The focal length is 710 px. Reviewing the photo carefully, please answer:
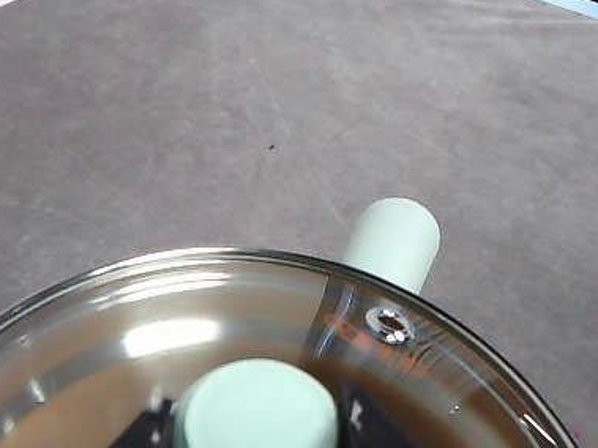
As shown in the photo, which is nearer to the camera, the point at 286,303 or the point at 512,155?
the point at 286,303

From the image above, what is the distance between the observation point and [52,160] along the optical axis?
0.458m

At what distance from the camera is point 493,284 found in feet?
1.373

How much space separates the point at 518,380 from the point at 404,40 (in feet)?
1.626

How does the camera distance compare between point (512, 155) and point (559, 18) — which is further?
point (559, 18)

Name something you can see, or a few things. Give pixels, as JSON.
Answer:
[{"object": "glass", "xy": [43, 406]}]

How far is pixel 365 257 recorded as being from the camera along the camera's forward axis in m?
0.242

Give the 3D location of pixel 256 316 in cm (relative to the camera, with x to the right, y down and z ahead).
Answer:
(-1.1, 2.5, 18.9)

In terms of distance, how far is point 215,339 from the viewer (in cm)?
18.5

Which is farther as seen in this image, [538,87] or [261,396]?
[538,87]

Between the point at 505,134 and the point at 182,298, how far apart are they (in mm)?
400

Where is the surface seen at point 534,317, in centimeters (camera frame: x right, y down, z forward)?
(12.9, 5.2, 40.3)

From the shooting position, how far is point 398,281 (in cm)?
23.6

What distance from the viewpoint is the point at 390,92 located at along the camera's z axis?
564mm

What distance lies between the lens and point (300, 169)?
48.0 cm

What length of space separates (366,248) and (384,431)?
0.146m

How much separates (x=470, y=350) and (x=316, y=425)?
74mm

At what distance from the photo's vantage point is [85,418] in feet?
0.556
